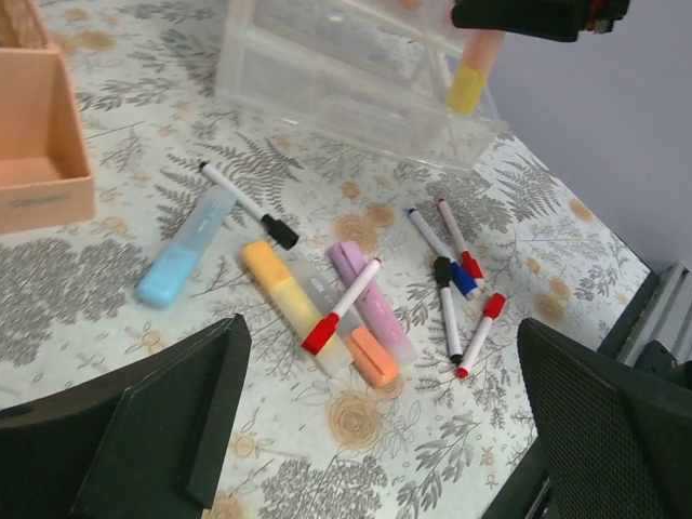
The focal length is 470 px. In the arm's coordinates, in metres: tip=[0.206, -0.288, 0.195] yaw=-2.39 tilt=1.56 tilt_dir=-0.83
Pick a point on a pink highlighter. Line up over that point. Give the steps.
Pink highlighter: at (348, 258)
Where the gripper would land: (252, 472)
Offset right in the image ≈ 0.046 m
Offset up in the image ≈ 0.169 m
Image right, in the arm's axes = (cos(yaw), sin(yaw)) = (cos(-2.39), sin(-2.39)) = (-0.731, -0.683)
Image up, in the arm's axes = (-sin(yaw), cos(yaw)) = (0.683, -0.731)
Move = offset right * image right + offset up * image up = 0.046 * (-0.731, -0.683) + 0.169 * (0.683, -0.731) = (0.082, -0.155) m
Goal = tip + move = (0.206, -0.288) + (0.082, -0.155) = (0.288, -0.443) m
Distance to move = sqrt(0.082^2 + (-0.155)^2) = 0.175 m
Lined up before moving (within 0.02 m)? 0.175 >= 0.02, so no
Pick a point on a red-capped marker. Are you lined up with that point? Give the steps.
Red-capped marker: at (494, 305)
Where the gripper would land: (252, 472)
Offset right in the image ≈ 0.196 m
Offset up in the image ≈ 0.169 m
Image right, in the arm's axes = (cos(yaw), sin(yaw)) = (cos(-2.39), sin(-2.39)) = (-0.731, -0.683)
Image up, in the arm's axes = (-sin(yaw), cos(yaw)) = (0.683, -0.731)
Move = offset right * image right + offset up * image up = 0.196 * (-0.731, -0.683) + 0.169 * (0.683, -0.731) = (-0.028, -0.257) m
Goal = tip + move = (0.206, -0.288) + (-0.028, -0.257) = (0.178, -0.545) m
Distance to move = sqrt((-0.028)^2 + (-0.257)^2) = 0.259 m
Lined up (within 0.02 m)? 0.259 >= 0.02, so no
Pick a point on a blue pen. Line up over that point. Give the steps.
Blue pen: at (167, 276)
Where the gripper would land: (252, 472)
Offset right in the image ≈ -0.081 m
Offset up in the image ≈ 0.108 m
Image right, in the arm's axes = (cos(yaw), sin(yaw)) = (cos(-2.39), sin(-2.39)) = (-0.731, -0.683)
Image up, in the arm's axes = (-sin(yaw), cos(yaw)) = (0.683, -0.731)
Move = offset right * image right + offset up * image up = -0.081 * (-0.731, -0.683) + 0.108 * (0.683, -0.731) = (0.133, -0.024) m
Goal = tip + move = (0.206, -0.288) + (0.133, -0.024) = (0.339, -0.312) m
Distance to move = sqrt(0.133^2 + (-0.024)^2) = 0.135 m
Lined up before moving (within 0.02 m)? 0.135 >= 0.02, so no
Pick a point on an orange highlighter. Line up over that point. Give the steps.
Orange highlighter: at (484, 40)
Where the gripper would land: (252, 472)
Offset right in the image ≈ 0.071 m
Offset up in the image ≈ 0.237 m
Image right, in the arm's axes = (cos(yaw), sin(yaw)) = (cos(-2.39), sin(-2.39)) = (-0.731, -0.683)
Image up, in the arm's axes = (-sin(yaw), cos(yaw)) = (0.683, -0.731)
Move = offset right * image right + offset up * image up = 0.071 * (-0.731, -0.683) + 0.237 * (0.683, -0.731) = (0.110, -0.222) m
Goal = tip + move = (0.206, -0.288) + (0.110, -0.222) = (0.316, -0.510) m
Distance to move = sqrt(0.110^2 + (-0.222)^2) = 0.248 m
Lined up before moving (within 0.02 m)? 0.248 >= 0.02, so no
